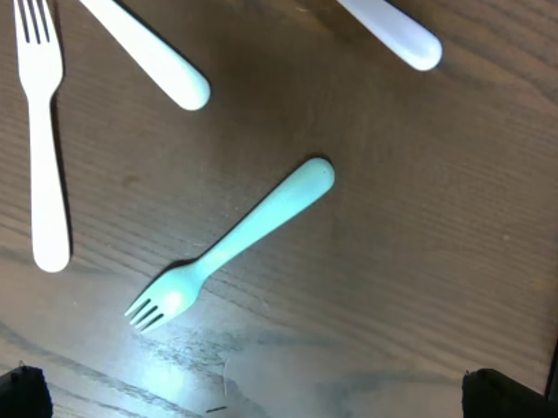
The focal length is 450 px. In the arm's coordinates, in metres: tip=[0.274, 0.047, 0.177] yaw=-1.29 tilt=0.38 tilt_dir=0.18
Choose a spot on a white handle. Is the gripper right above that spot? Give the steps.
White handle: pixel (184, 84)
Spot straight below the gripper: (235, 265)
Error right in the picture ~ -0.032 m
Error up in the picture ~ 0.111 m
Picture right, in the arm's axes = (cos(yaw), sin(yaw)) = (cos(-1.29), sin(-1.29)) = (0.277, -0.961)
Picture up, in the arm's axes = (-sin(yaw), cos(yaw)) = (0.961, 0.277)
Move = error right * picture right + error up * picture up = -0.032 * (0.277, -0.961) + 0.111 * (0.961, 0.277) = (0.098, 0.061) m
Target = tip + move = (0.274, 0.047) + (0.098, 0.061) = (0.372, 0.108) m
Distance to move = sqrt(0.098**2 + 0.061**2) = 0.115 m
Lined up (within 0.02 m)? 0.115 >= 0.02, so no
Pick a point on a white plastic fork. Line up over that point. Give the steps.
White plastic fork: pixel (169, 296)
Spot straight below the gripper: (235, 265)
Error right in the picture ~ -0.040 m
Error up in the picture ~ -0.017 m
Picture right, in the arm's axes = (cos(yaw), sin(yaw)) = (cos(-1.29), sin(-1.29)) = (0.277, -0.961)
Picture up, in the arm's axes = (-sin(yaw), cos(yaw)) = (0.961, 0.277)
Move = error right * picture right + error up * picture up = -0.040 * (0.277, -0.961) + (-0.017) * (0.961, 0.277) = (-0.027, 0.034) m
Target = tip + move = (0.274, 0.047) + (-0.027, 0.034) = (0.247, 0.081) m
Distance to move = sqrt((-0.027)**2 + 0.034**2) = 0.043 m
Lined up already (within 0.02 m)? 0.043 >= 0.02, so no
